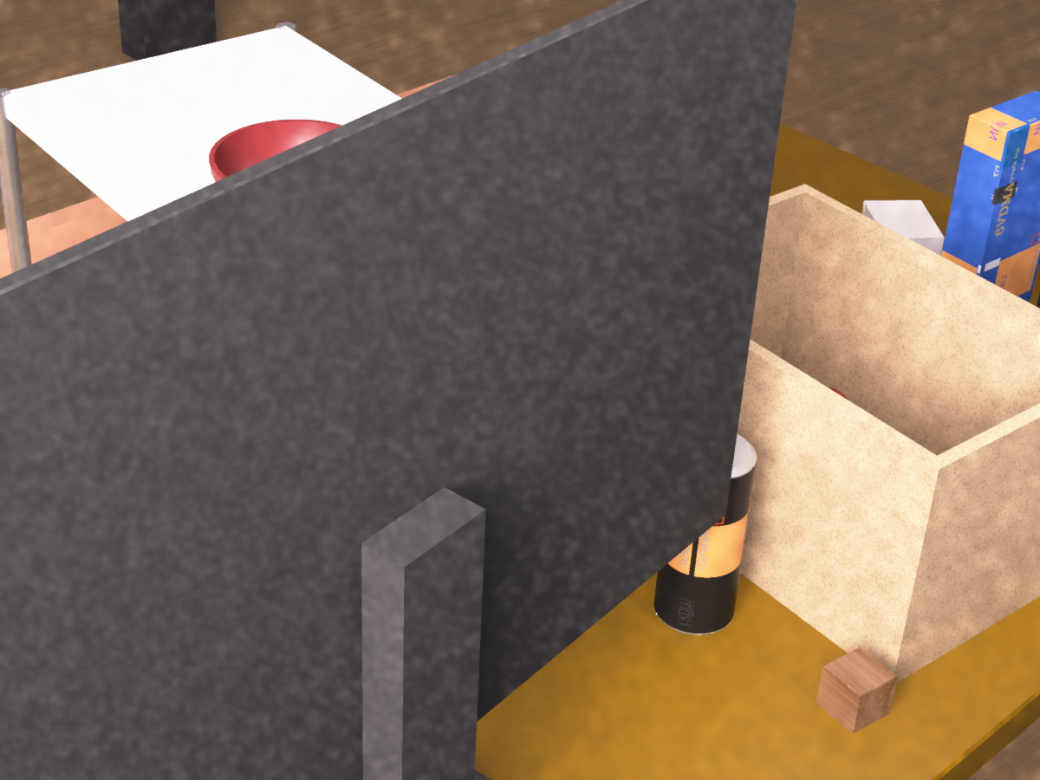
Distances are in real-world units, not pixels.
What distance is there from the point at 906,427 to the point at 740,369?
331 millimetres

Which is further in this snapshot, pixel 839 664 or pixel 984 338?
pixel 984 338

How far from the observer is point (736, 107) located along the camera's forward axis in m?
0.900

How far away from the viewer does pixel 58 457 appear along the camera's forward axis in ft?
1.999

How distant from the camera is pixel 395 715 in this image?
0.817 meters

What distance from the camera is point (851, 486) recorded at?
1.097 metres

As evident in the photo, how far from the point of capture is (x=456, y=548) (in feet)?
2.603

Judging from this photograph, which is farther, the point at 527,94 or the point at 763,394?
the point at 763,394

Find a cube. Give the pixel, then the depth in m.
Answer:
(856, 690), 1.074 m

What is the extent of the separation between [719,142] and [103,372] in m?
0.397

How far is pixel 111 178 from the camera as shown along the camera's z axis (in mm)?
1008

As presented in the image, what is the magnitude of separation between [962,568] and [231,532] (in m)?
0.568

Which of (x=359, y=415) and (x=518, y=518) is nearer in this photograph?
(x=359, y=415)

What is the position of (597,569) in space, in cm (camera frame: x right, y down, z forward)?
(4.3, 9.9, 97.8)

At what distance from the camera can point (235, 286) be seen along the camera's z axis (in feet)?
2.126

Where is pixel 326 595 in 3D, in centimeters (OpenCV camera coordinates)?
(-8.4, 9.0, 77.4)

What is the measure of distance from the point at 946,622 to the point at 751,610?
0.418 feet

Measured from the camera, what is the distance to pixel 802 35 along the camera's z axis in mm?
4150
